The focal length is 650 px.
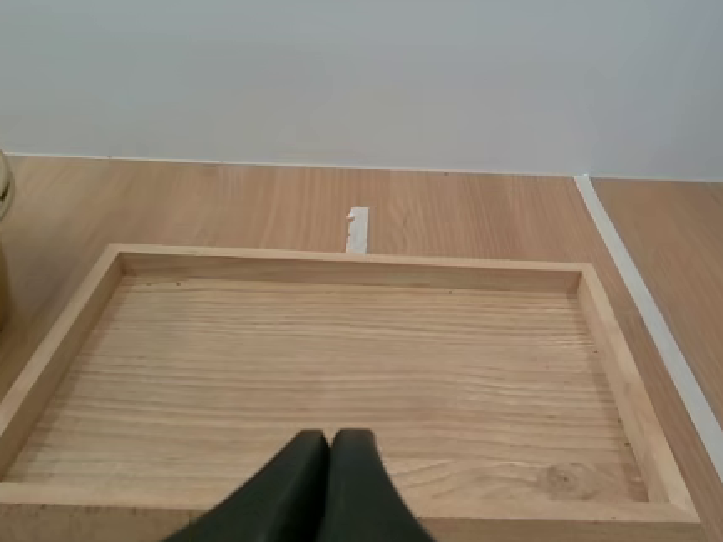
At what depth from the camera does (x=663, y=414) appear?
286 millimetres

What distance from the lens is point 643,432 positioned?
250 mm

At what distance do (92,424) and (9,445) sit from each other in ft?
0.099

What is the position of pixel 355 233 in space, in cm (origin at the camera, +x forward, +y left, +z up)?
(41.0, 0.3, 2.3)

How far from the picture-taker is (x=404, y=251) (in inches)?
15.43

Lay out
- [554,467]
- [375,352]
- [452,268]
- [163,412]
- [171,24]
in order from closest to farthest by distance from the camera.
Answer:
[554,467]
[163,412]
[375,352]
[452,268]
[171,24]

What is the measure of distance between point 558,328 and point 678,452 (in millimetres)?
82

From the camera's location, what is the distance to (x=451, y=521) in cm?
21.7

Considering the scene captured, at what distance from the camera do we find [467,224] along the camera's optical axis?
419 mm

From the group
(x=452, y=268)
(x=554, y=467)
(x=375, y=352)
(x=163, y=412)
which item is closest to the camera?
(x=554, y=467)

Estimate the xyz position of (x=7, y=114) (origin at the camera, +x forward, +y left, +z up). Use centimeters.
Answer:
(47.4, 24.8, 11.0)

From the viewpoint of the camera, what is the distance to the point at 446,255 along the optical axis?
1.282 ft

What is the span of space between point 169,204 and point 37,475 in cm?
22.3

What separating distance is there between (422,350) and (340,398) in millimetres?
49

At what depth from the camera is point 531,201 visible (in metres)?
0.445

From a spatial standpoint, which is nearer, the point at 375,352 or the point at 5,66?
the point at 375,352

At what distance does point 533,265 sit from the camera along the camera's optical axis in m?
0.342

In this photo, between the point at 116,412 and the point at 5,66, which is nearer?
the point at 116,412

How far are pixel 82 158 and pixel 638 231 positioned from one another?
1.300ft

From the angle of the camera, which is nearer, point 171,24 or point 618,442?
point 618,442

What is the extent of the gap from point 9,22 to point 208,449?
1.103ft

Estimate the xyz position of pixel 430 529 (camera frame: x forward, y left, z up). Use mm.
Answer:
(219, -24, -89)

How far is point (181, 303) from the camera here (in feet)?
1.101
